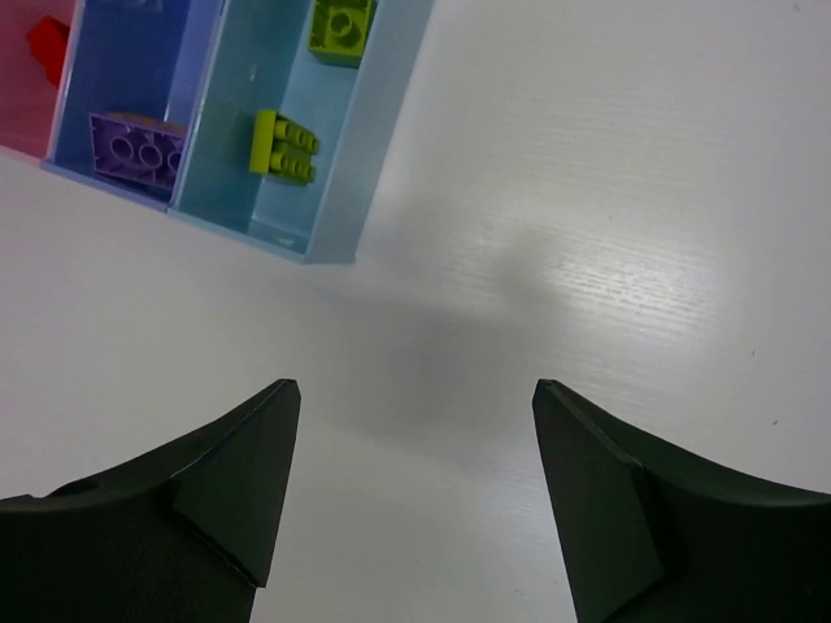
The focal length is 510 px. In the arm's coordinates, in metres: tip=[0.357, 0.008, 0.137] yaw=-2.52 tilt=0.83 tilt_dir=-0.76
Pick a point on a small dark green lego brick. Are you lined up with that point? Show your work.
Small dark green lego brick: pixel (342, 22)
Going straight down, the gripper lands at: (468, 342)
Offset right in the picture ≈ -0.068 m
Offset up in the picture ≈ 0.178 m
Picture right, in the arm's axes = (cos(yaw), sin(yaw)) = (cos(-2.52), sin(-2.52)) = (-0.813, -0.582)
Picture up, in the arm's axes = (-sin(yaw), cos(yaw)) = (0.582, -0.813)
Move = offset right × picture right + offset up × picture up = -0.068 × (-0.813, -0.582) + 0.178 × (0.582, -0.813) = (0.159, -0.105) m
Target = tip + move = (0.357, 0.008) + (0.159, -0.105) = (0.516, -0.097) m
Distance to move = √(0.159² + (-0.105)²) = 0.191 m
Lined up (within 0.02 m)? 0.191 ≥ 0.02, so no
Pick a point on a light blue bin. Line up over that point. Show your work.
Light blue bin: pixel (264, 65)
Going straight down, the gripper lands at: (468, 342)
Offset right in the picture ≈ -0.107 m
Offset up in the picture ≈ 0.151 m
Picture right, in the arm's axes = (cos(yaw), sin(yaw)) = (cos(-2.52), sin(-2.52)) = (-0.813, -0.582)
Picture up, in the arm's axes = (-sin(yaw), cos(yaw)) = (0.582, -0.813)
Move = offset right × picture right + offset up × picture up = -0.107 × (-0.813, -0.582) + 0.151 × (0.582, -0.813) = (0.175, -0.060) m
Target = tip + move = (0.357, 0.008) + (0.175, -0.060) = (0.532, -0.052) m
Distance to move = √(0.175² + (-0.060)²) = 0.185 m
Lined up before the move (within 0.02 m)? 0.185 ≥ 0.02, so no
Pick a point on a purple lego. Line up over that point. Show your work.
Purple lego: pixel (136, 148)
Going straight down, the gripper lands at: (468, 342)
Offset right in the picture ≈ -0.176 m
Offset up in the picture ≈ 0.109 m
Picture right, in the arm's axes = (cos(yaw), sin(yaw)) = (cos(-2.52), sin(-2.52)) = (-0.813, -0.582)
Picture up, in the arm's axes = (-sin(yaw), cos(yaw)) = (0.582, -0.813)
Move = offset right × picture right + offset up × picture up = -0.176 × (-0.813, -0.582) + 0.109 × (0.582, -0.813) = (0.207, 0.014) m
Target = tip + move = (0.357, 0.008) + (0.207, 0.014) = (0.564, 0.022) m
Distance to move = √(0.207² + 0.014²) = 0.207 m
Lined up before the move (within 0.02 m)? 0.207 ≥ 0.02, so no
